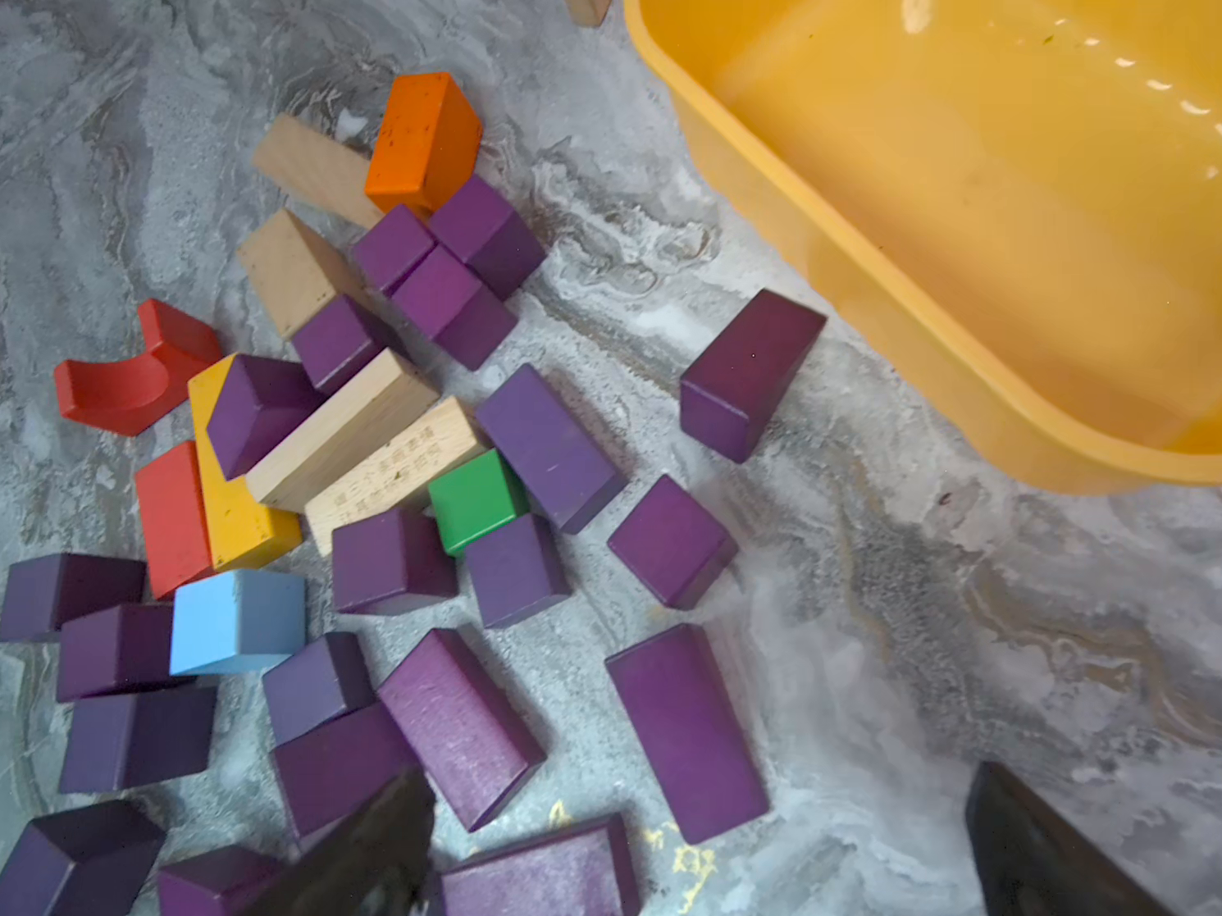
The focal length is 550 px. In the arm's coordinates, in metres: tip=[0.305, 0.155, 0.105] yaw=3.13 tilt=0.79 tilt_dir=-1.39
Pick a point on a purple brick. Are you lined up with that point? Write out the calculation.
Purple brick: at (677, 548)
Where the gripper would land, going straight down: (742, 739)
Offset right in the picture ≈ -0.018 m
Offset up in the picture ≈ 0.054 m
Picture right, in the arm's axes = (cos(yaw), sin(yaw)) = (cos(3.13), sin(3.13)) = (-1.000, 0.012)
Picture up, in the arm's axes = (-sin(yaw), cos(yaw)) = (-0.012, -1.000)
Move = offset right · picture right + offset up · picture up = -0.018 · (-1.000, 0.012) + 0.054 · (-0.012, -1.000) = (0.017, -0.054) m
Target = tip + move = (0.305, 0.155) + (0.017, -0.054) = (0.322, 0.101) m
Length of the move = √(0.017² + (-0.054)²) = 0.057 m
Lined up (within 0.02 m)? 0.057 ≥ 0.02, so no
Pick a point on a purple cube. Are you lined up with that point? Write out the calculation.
Purple cube: at (736, 380)
Where the gripper would land, going straight down: (742, 739)
Offset right in the picture ≈ 0.002 m
Offset up in the picture ≈ 0.110 m
Picture right, in the arm's axes = (cos(yaw), sin(yaw)) = (cos(3.13), sin(3.13)) = (-1.000, 0.012)
Picture up, in the arm's axes = (-sin(yaw), cos(yaw)) = (-0.012, -1.000)
Move = offset right · picture right + offset up · picture up = 0.002 · (-1.000, 0.012) + 0.110 · (-0.012, -1.000) = (-0.003, -0.110) m
Target = tip + move = (0.305, 0.155) + (-0.003, -0.110) = (0.302, 0.045) m
Length of the move = √((-0.003)² + (-0.110)²) = 0.110 m
Lined up (within 0.02 m)? 0.110 ≥ 0.02, so no
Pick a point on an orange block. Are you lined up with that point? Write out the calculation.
Orange block: at (430, 131)
Where the gripper would land, going straight down: (742, 739)
Offset right in the picture ≈ -0.130 m
Offset up in the picture ≈ 0.228 m
Picture right, in the arm's axes = (cos(yaw), sin(yaw)) = (cos(3.13), sin(3.13)) = (-1.000, 0.012)
Picture up, in the arm's axes = (-sin(yaw), cos(yaw)) = (-0.012, -1.000)
Move = offset right · picture right + offset up · picture up = -0.130 · (-1.000, 0.012) + 0.228 · (-0.012, -1.000) = (0.127, -0.230) m
Target = tip + move = (0.305, 0.155) + (0.127, -0.230) = (0.432, -0.075) m
Length of the move = √(0.127² + (-0.230)²) = 0.263 m
Lined up (within 0.02 m)? 0.263 ≥ 0.02, so no
